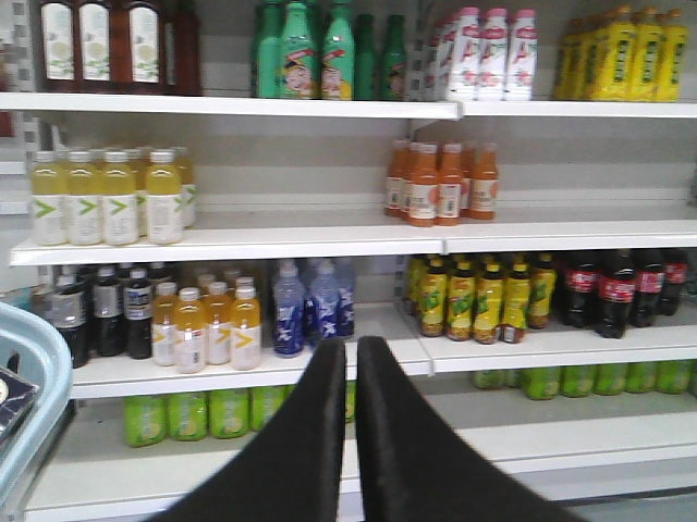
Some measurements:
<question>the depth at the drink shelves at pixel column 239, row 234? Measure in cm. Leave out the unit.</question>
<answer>121.3</answer>
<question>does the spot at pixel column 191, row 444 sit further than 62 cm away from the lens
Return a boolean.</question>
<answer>true</answer>
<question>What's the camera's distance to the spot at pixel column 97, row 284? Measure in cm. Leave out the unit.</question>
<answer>120.8</answer>
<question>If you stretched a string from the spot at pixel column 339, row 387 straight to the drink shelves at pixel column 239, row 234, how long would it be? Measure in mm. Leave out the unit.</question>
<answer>1145</answer>
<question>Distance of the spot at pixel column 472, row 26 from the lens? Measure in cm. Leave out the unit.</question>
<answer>117.3</answer>
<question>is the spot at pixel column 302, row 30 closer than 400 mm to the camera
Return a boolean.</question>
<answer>false</answer>
